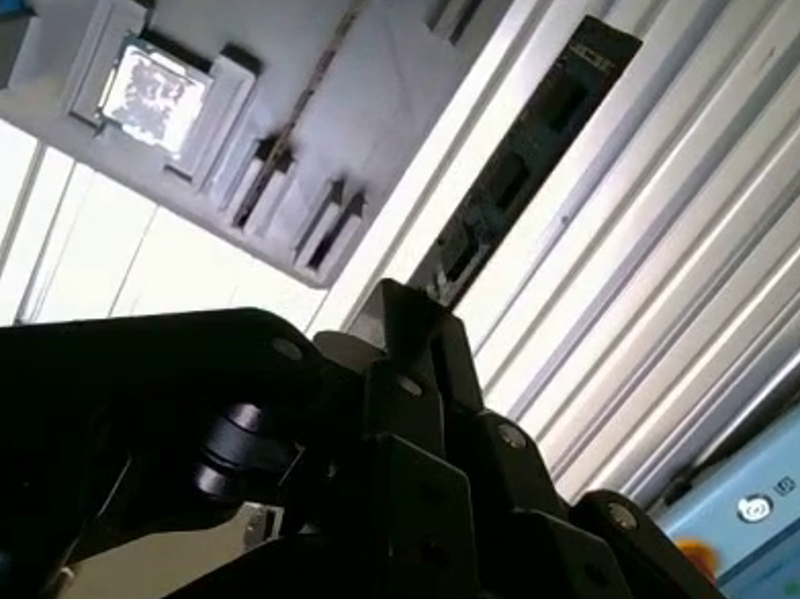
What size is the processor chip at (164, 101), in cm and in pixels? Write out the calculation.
Real size ~ 3.7 cm
Opposite edges: (112, 75), (198, 118)
Size in pixels = sqrt((198 - 112)**2 + (118 - 75)**2) = 96 px
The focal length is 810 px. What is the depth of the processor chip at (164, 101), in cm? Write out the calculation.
Distance = focal length * real size / size in pixels = 810 * 3.7 / 96 = 31.2 cm
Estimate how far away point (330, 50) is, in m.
0.323
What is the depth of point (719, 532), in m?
0.401
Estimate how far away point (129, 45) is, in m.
0.314
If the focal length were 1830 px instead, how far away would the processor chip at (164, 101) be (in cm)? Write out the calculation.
Distance = focal length * real size / size in pixels = 1830 * 3.7 / 96 = 70.5 cm
